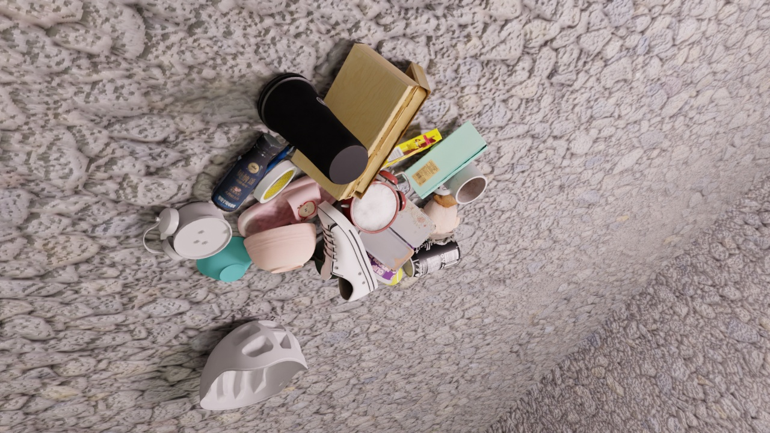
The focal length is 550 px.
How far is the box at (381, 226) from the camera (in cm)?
120.6
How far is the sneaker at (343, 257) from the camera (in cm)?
113.7
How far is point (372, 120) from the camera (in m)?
0.926
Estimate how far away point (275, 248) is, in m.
1.080
